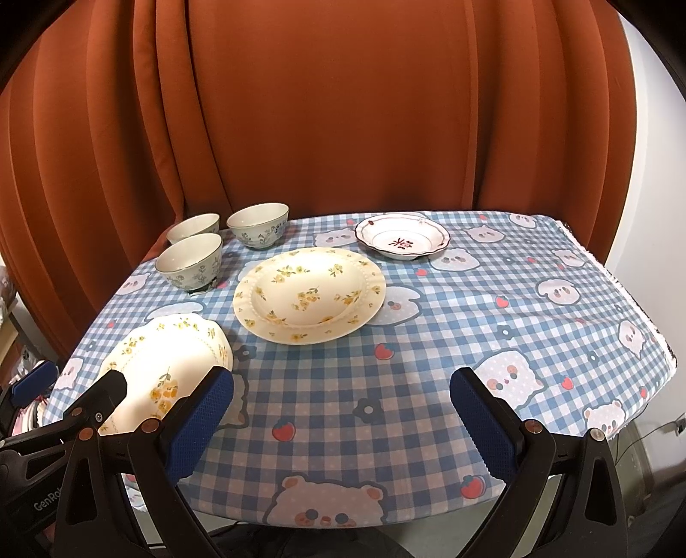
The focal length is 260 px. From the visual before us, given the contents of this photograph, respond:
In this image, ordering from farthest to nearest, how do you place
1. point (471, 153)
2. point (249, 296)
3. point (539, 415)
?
point (471, 153) > point (249, 296) > point (539, 415)

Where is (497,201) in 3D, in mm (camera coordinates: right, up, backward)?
(417, 248, -583)

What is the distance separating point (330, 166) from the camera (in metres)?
0.531

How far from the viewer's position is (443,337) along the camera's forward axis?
30.5 centimetres

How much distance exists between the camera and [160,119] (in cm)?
37.1

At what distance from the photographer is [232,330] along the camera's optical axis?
0.332m

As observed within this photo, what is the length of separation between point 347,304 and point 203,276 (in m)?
0.225

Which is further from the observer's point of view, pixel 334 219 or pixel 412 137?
pixel 334 219

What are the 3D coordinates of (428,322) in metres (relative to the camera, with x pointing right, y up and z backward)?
(0.114, -0.036, -0.327)

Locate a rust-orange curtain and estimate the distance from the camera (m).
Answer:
[343, 107], 0.440 m

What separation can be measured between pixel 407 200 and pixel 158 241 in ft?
2.034

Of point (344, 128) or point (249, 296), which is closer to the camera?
point (249, 296)

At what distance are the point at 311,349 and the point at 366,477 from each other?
159mm

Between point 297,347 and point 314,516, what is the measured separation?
19.1 cm

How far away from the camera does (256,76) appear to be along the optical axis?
374 millimetres

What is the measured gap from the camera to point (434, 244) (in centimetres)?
45.6

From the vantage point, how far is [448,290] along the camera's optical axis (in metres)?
0.367

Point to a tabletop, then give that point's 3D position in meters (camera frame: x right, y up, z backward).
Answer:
(428, 343), at (0.104, -0.058, -0.297)

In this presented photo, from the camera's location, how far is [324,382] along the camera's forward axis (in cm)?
26.7
